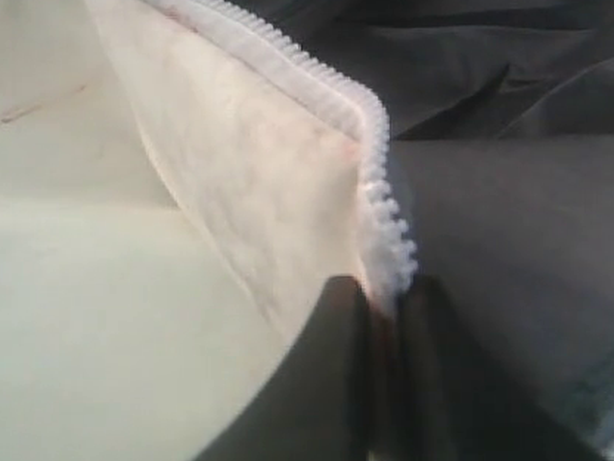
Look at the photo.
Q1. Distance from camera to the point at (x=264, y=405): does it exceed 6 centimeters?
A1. yes

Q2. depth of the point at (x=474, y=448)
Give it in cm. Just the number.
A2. 7.2

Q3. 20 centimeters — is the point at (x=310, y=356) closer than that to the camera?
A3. yes

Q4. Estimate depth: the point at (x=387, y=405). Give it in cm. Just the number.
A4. 10.5

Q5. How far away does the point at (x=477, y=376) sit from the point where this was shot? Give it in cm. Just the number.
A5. 8.6

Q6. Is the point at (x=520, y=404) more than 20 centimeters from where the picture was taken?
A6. no

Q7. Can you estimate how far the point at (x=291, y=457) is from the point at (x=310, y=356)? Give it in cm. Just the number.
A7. 2.1

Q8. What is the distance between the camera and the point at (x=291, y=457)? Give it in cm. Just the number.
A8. 7.3

